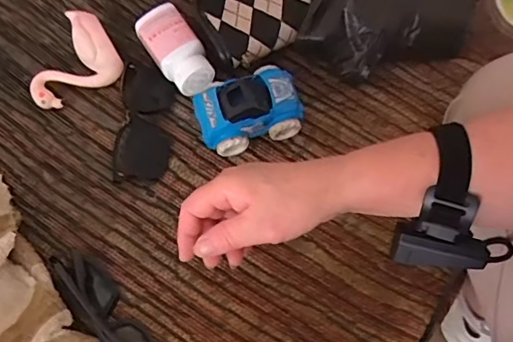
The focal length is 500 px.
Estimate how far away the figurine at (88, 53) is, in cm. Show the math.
Endpoints: (29, 93), (118, 52)
True span ≈ 10.6 cm
Span in the image = sqrt((118 - 29)^2 + (93 - 52)^2) = 98 px
Distance = focal length * true span / span in the image = 500 * 10.6 / 98 = 54.1 cm
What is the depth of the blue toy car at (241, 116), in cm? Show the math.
Endpoints: (200, 131), (299, 96)
True span ≈ 10.8 cm
Span in the image = sqrt((299 - 200)^2 + (131 - 96)^2) = 105 px
Distance = focal length * true span / span in the image = 500 * 10.8 / 105 = 51.4 cm
